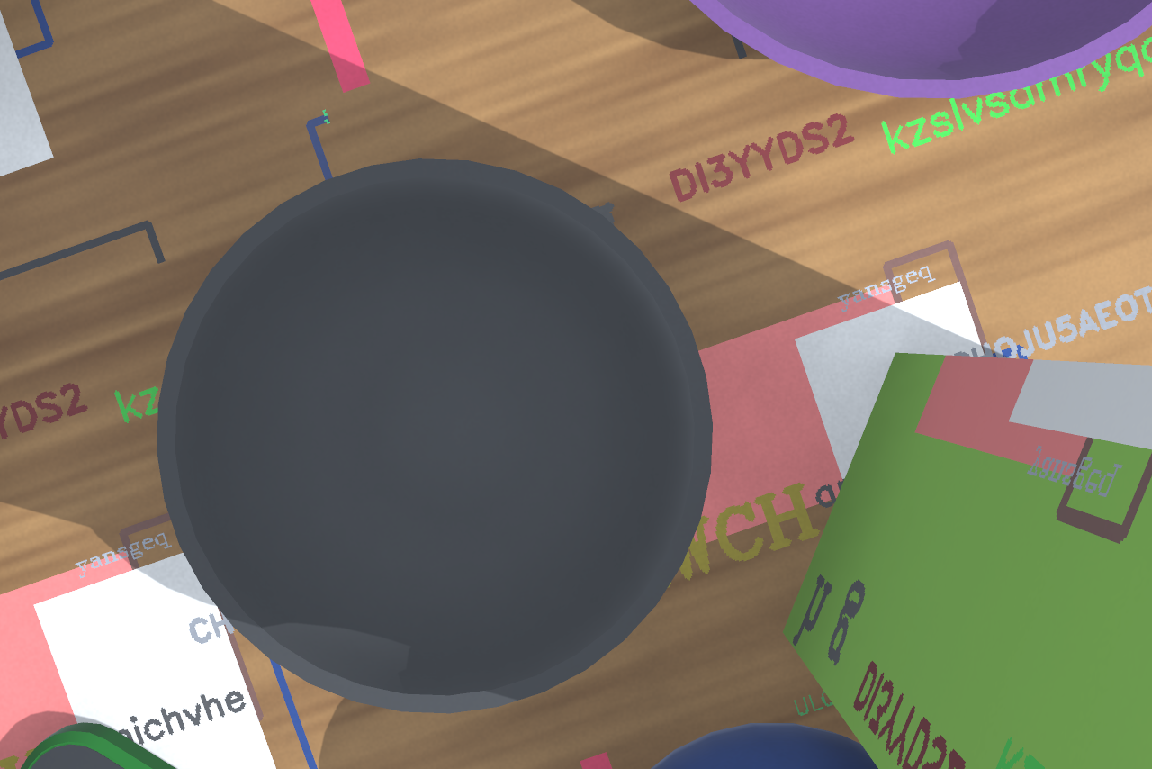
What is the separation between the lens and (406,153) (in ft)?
0.743

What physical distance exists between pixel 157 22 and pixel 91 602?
0.110m

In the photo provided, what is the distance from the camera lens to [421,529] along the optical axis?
225mm

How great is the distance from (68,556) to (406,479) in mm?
67

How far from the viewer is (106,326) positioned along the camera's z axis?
22.8 cm

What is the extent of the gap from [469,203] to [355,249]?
0.023m

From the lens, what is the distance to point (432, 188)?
0.201m

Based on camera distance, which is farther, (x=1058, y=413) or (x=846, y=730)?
(x=846, y=730)

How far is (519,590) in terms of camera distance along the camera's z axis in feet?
0.720

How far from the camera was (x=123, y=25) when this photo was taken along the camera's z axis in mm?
225

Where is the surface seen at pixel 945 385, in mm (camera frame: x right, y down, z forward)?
(58, 0, 190)

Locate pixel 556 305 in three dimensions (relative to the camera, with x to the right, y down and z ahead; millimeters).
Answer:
(-4, -14, 220)

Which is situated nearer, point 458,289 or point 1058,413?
point 1058,413

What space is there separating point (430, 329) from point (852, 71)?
0.087 metres

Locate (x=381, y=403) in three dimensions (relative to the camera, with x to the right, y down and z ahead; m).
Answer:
(-0.036, 0.004, 0.224)

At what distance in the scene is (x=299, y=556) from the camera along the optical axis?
8.51 inches

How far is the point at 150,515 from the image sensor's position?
22.9 centimetres

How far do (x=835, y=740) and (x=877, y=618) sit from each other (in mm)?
29

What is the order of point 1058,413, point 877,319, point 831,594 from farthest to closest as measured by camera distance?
point 877,319
point 831,594
point 1058,413

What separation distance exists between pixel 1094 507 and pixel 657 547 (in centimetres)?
8.9

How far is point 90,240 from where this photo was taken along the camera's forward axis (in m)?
0.227

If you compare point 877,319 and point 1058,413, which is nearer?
point 1058,413

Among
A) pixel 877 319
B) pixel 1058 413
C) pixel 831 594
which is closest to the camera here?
pixel 1058 413
